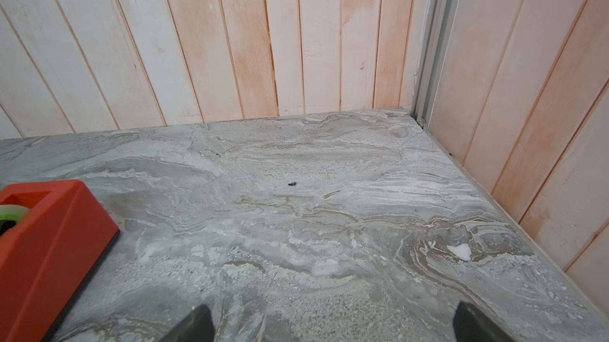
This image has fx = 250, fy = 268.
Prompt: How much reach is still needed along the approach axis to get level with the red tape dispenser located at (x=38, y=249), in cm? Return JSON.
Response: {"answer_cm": 7.7}

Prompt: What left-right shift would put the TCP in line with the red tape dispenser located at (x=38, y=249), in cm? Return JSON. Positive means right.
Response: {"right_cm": -21.9}

